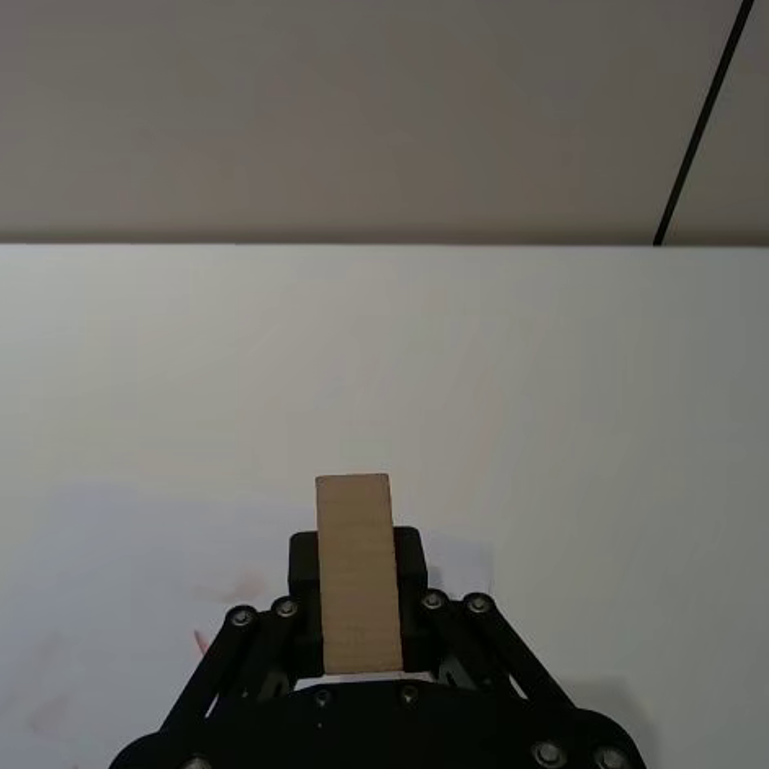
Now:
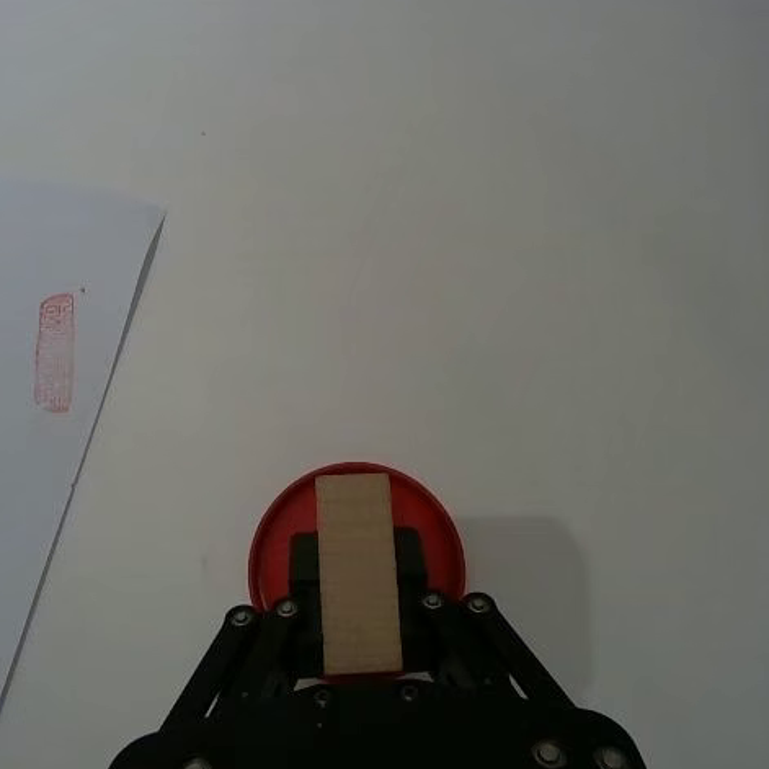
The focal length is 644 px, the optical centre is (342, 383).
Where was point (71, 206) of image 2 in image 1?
hidden
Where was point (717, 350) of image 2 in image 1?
out of view
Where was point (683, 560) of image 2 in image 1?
out of view
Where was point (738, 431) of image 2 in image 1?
out of view
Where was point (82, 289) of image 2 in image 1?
hidden
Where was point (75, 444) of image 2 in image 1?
out of view
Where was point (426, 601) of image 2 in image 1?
on the gripper
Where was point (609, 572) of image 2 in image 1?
out of view
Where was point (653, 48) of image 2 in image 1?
out of view
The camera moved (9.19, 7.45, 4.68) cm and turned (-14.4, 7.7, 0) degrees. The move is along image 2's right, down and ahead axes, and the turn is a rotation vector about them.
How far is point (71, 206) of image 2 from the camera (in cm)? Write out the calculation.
In image 1: hidden, so can't triangulate
Estimated depth ~ 24.8 cm
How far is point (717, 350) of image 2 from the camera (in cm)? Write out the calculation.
In image 1: out of view, so can't triangulate
Estimated depth ~ 23.7 cm
